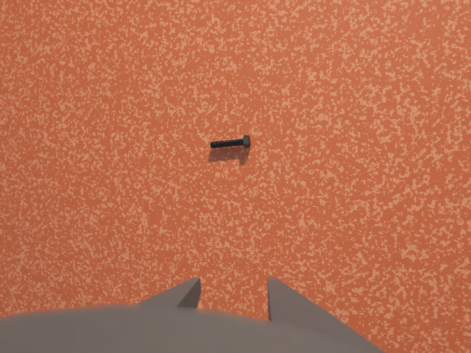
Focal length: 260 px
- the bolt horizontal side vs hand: left
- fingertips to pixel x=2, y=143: 32.0 centimeters
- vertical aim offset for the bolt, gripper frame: up by 4.7 centimeters
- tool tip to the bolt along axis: 13.4 centimeters
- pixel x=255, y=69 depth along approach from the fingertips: 14.9 centimeters
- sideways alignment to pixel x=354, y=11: right by 8.2 centimeters
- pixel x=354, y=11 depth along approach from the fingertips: 14.2 centimeters
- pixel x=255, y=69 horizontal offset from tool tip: right by 0.6 centimeters
